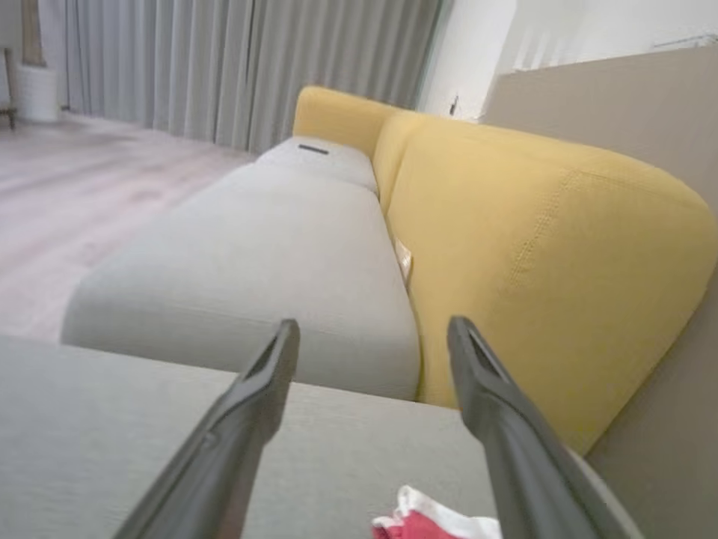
closest to lens, the point at 276,377 or the point at 268,104: point at 276,377
lens-to-point at 267,208 distance (centimeters): 92.5
depth at the point at 246,191 (centimeters): 102.5
